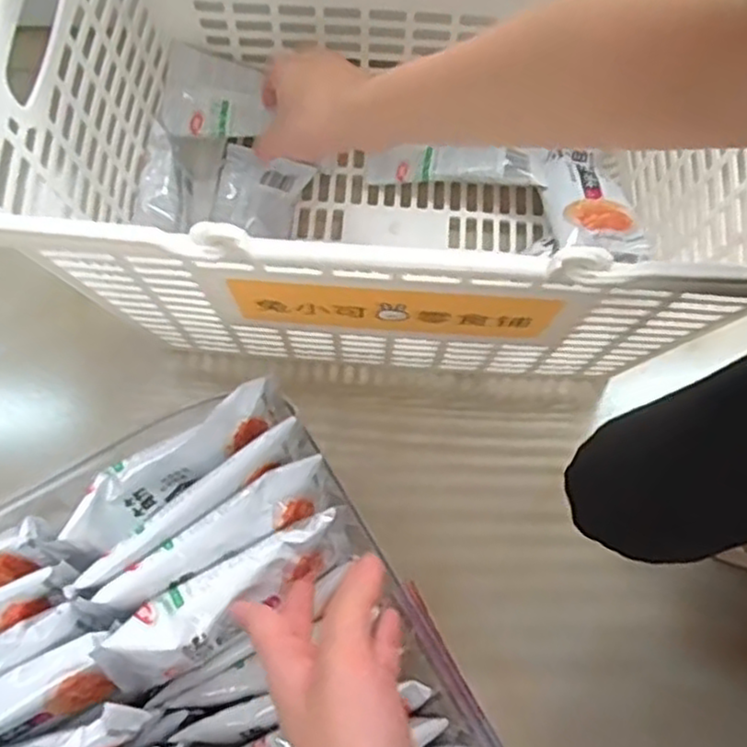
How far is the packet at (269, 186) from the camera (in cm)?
56.3
